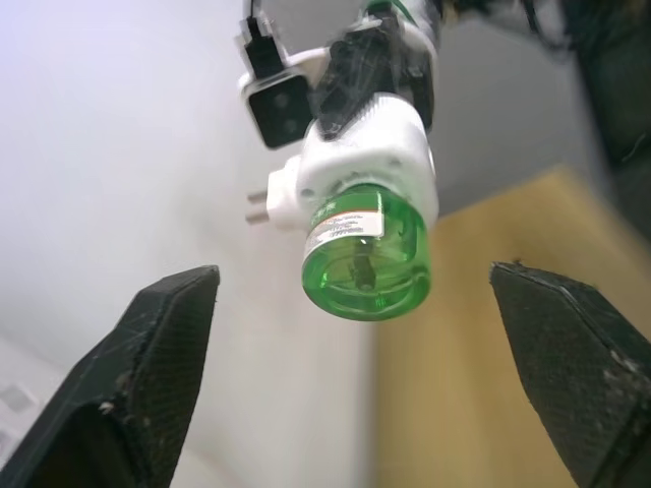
Query: Could you estimate how far the point at (306,83) is from the camera?
(A) 12.4 centimeters
(B) 24.3 centimeters
Result: (B)
Query: Given the point at (101,365) and the point at (359,101), return the one farther from the camera.
(A) the point at (359,101)
(B) the point at (101,365)
Result: (A)
Query: Compute the norm of the vector from the point at (359,101) to the point at (154,369).
(A) 55.5 centimeters
(B) 26.7 centimeters
(C) 12.8 centimeters
(D) 115.5 centimeters
Result: (C)
